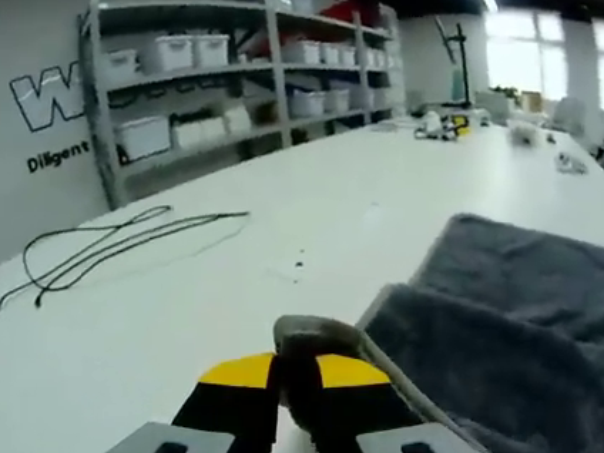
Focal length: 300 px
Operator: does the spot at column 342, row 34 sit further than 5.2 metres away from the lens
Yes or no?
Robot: No.
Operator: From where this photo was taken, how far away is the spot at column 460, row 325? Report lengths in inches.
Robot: 8.7 inches.
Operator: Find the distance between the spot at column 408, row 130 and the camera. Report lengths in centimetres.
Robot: It's about 138.9 centimetres away.
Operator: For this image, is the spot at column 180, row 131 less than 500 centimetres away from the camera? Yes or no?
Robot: Yes.
